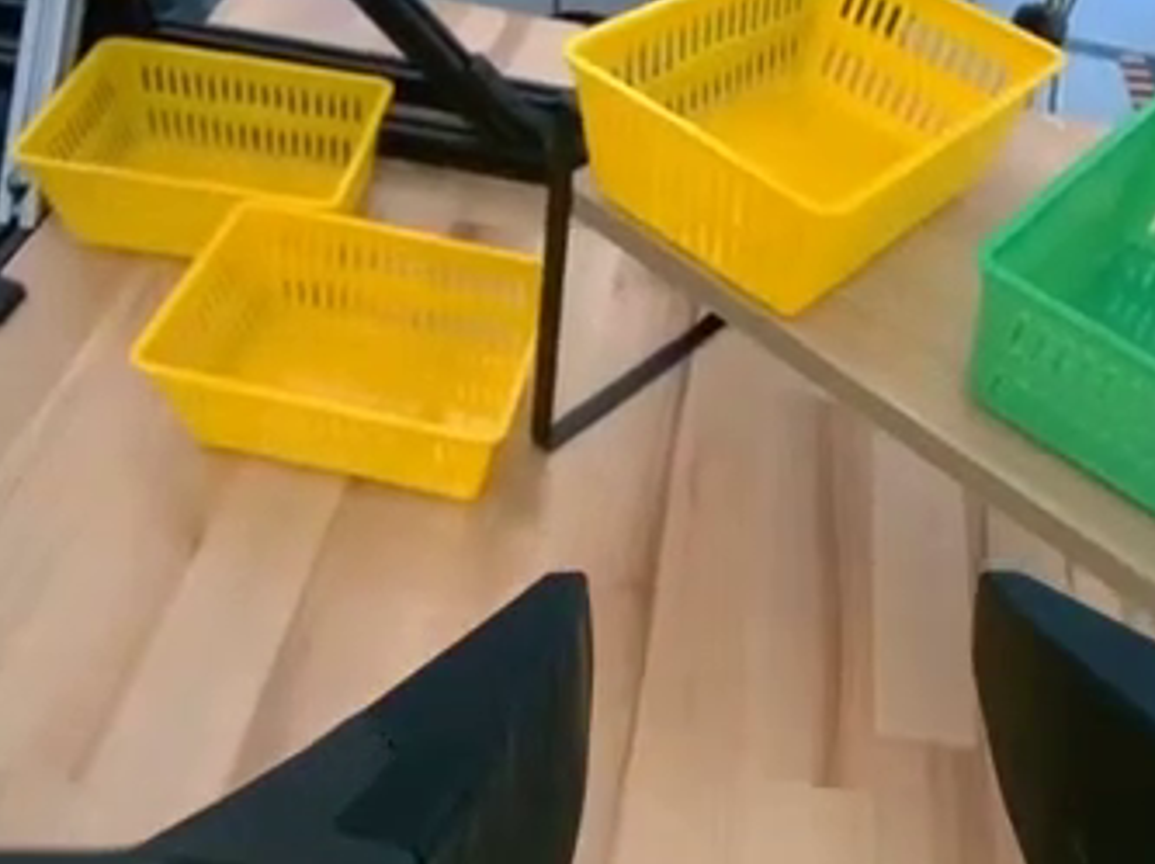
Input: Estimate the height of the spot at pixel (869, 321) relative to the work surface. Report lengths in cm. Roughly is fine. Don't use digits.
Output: fifteen centimetres
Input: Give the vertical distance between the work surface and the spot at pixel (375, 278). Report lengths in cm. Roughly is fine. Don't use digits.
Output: three centimetres
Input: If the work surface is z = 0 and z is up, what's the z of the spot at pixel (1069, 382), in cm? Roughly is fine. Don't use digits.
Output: eighteen centimetres
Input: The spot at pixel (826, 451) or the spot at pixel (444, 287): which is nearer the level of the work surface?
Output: the spot at pixel (826, 451)
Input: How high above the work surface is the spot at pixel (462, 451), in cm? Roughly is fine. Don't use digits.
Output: four centimetres
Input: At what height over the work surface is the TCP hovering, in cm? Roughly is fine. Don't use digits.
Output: thirty centimetres
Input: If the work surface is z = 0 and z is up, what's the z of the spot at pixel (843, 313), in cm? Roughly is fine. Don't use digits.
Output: fifteen centimetres
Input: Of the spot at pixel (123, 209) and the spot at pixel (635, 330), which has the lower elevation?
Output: the spot at pixel (635, 330)
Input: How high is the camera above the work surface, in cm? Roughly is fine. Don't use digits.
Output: thirty-nine centimetres
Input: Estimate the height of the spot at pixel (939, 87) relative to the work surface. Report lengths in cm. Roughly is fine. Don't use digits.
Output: eighteen centimetres
